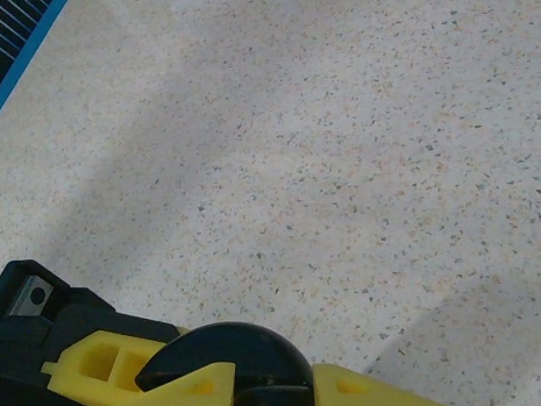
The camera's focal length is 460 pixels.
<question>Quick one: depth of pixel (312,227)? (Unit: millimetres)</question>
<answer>286 mm.</answer>
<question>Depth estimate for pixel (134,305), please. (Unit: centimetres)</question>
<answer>I'd estimate 33.3 cm.</answer>
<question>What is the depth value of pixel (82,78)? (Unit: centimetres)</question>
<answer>It's about 55.3 cm away.</answer>
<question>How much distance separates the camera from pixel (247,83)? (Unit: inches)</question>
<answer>Depth: 15.2 in.</answer>
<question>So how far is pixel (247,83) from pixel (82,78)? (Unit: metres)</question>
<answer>Just about 0.272 m.</answer>
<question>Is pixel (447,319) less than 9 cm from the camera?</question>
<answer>No</answer>
